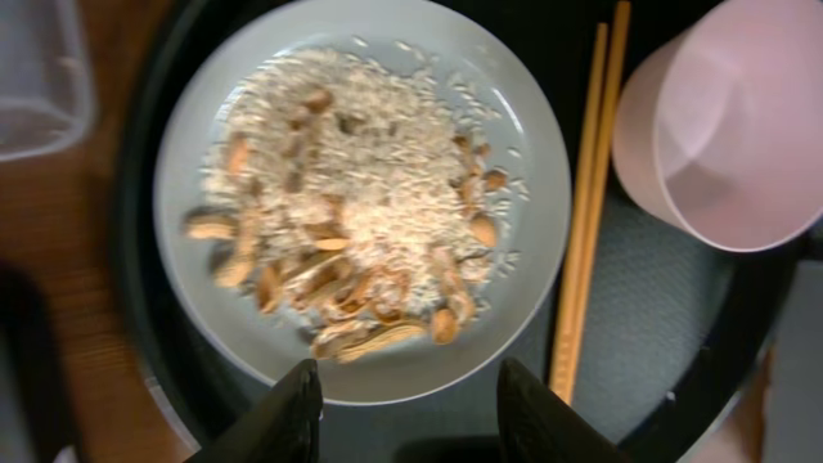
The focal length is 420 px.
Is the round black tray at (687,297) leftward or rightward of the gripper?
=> right
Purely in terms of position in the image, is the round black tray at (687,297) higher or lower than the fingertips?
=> higher
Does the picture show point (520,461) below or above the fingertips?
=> below
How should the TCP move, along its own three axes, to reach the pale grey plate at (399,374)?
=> 0.2in left / 3.5in down / 3.6in forward
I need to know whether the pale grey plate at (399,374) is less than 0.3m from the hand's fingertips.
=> yes
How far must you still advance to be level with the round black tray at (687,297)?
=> 5.8in
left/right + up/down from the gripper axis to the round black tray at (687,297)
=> 6.9in right / 3.2in down
